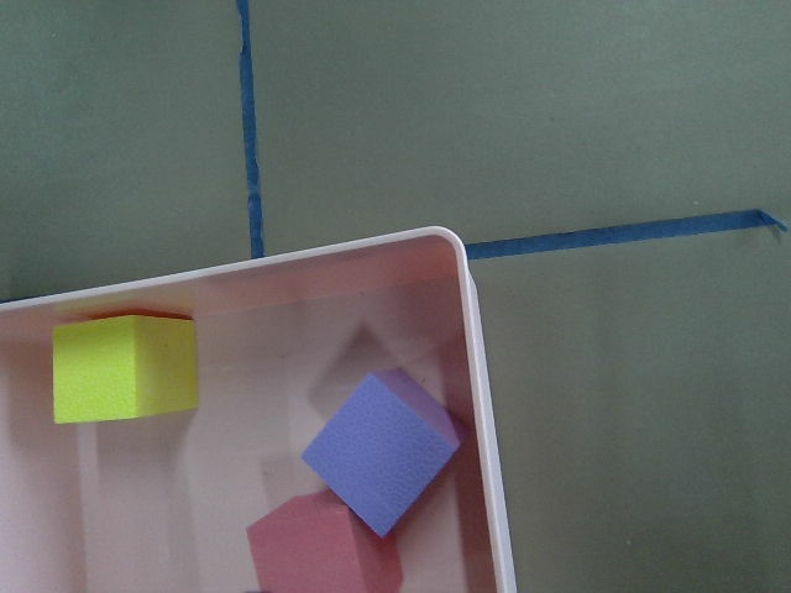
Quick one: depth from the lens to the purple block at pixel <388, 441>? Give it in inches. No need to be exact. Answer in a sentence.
The purple block at pixel <388, 441> appears at a camera distance of 12 in.
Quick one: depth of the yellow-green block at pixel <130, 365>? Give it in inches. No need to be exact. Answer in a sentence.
The yellow-green block at pixel <130, 365> appears at a camera distance of 13 in.
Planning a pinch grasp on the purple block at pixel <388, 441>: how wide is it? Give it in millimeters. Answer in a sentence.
The width across the purple block at pixel <388, 441> works out to 60 mm.
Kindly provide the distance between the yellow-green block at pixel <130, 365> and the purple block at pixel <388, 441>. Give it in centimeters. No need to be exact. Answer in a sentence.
As the crow flies, the yellow-green block at pixel <130, 365> to the purple block at pixel <388, 441> is 16 cm.
